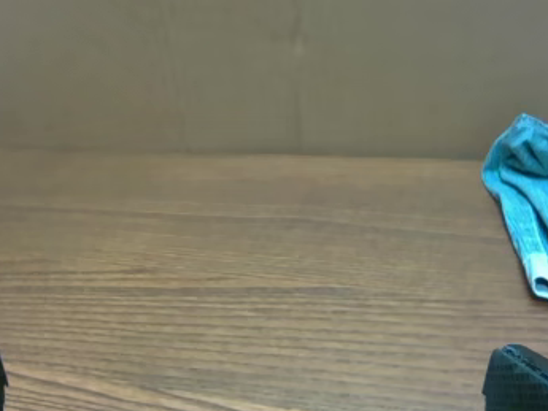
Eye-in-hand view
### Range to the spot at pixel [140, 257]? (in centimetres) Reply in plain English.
The range from the camera to the spot at pixel [140, 257] is 45.9 centimetres.

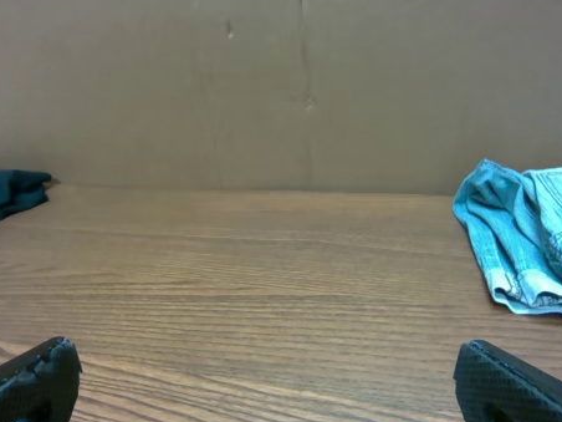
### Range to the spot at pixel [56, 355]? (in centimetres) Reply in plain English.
The range from the camera to the spot at pixel [56, 355] is 8.4 centimetres.

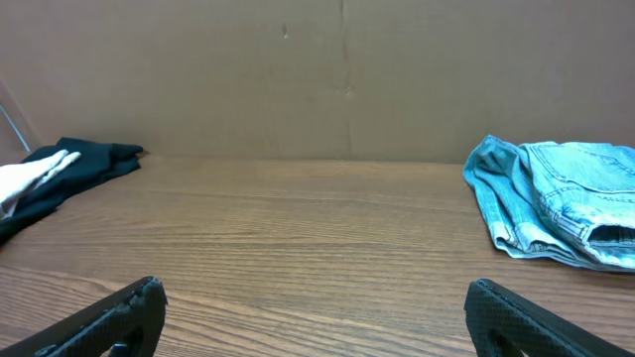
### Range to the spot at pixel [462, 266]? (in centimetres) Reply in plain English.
The range from the camera to the spot at pixel [462, 266] is 35.5 centimetres.

